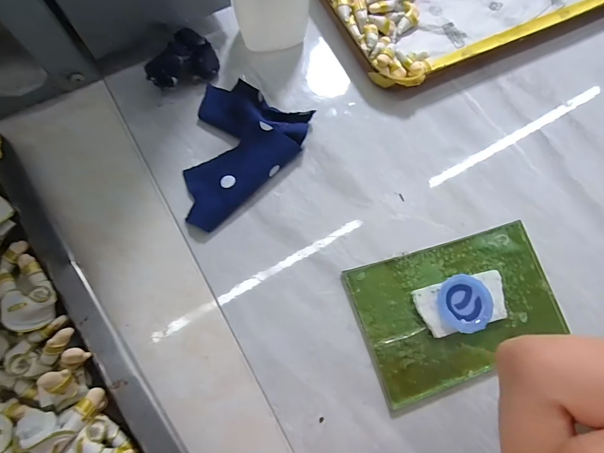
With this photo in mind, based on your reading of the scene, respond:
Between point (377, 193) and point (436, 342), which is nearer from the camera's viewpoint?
point (436, 342)

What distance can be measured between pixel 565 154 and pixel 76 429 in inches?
11.69

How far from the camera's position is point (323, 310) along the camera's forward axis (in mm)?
175

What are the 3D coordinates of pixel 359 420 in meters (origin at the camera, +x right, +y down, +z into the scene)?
(0.028, 0.093, 0.161)

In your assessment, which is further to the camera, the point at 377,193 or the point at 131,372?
the point at 377,193

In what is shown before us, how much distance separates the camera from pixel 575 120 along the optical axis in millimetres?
216

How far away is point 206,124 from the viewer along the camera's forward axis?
0.656 ft

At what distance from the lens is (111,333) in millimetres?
150

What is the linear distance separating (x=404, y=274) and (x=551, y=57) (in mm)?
188

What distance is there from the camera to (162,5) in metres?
0.19

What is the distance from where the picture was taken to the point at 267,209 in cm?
18.8

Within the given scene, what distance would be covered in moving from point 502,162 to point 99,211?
233 millimetres

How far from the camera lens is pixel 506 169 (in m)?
0.20

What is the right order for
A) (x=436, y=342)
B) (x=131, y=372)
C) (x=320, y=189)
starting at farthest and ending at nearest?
(x=320, y=189), (x=436, y=342), (x=131, y=372)

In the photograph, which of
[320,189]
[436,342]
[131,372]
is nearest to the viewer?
[131,372]

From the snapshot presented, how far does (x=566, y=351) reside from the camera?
8.1 cm

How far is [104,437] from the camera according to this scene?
0.14 metres

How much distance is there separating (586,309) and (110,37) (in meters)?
0.30

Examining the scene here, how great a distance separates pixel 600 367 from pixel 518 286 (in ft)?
0.37

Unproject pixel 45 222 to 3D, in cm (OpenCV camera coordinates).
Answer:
(-12.3, -0.2, 16.1)

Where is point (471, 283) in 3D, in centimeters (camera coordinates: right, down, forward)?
(8.8, 2.9, 17.4)

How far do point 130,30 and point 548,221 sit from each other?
263mm
